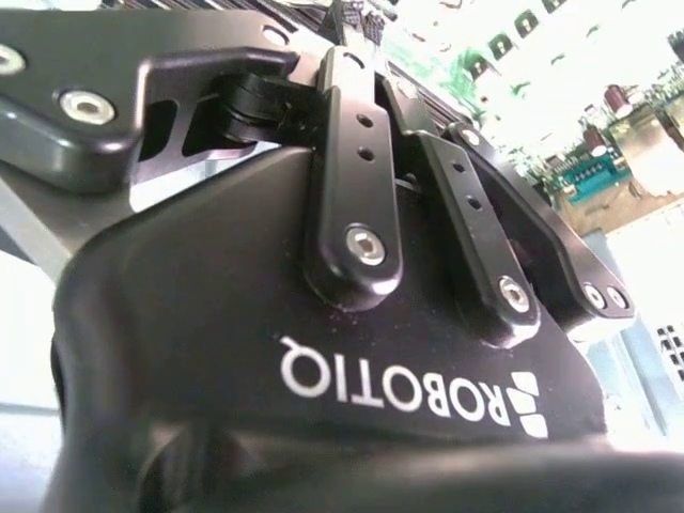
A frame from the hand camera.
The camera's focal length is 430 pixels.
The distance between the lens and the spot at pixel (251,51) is 119 mm.
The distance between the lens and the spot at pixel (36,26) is 87 mm.
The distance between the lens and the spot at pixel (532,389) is 90 mm.
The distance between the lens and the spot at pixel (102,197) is 89 mm.
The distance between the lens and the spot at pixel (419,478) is 62 mm.
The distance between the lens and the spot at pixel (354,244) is 82 mm.
